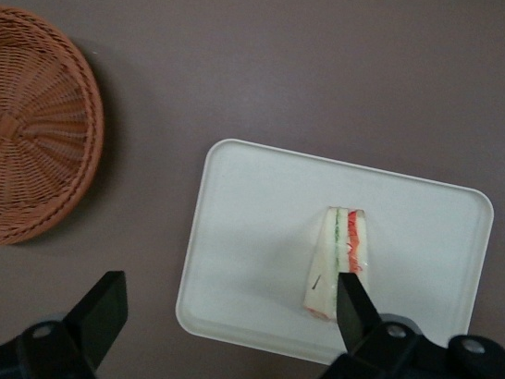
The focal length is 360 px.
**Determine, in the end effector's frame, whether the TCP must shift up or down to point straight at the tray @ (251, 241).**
down

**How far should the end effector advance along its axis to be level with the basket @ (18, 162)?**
approximately 319 millimeters

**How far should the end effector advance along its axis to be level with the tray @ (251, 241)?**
approximately 302 millimeters

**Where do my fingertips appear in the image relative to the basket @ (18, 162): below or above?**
below

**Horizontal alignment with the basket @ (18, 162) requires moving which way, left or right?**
left

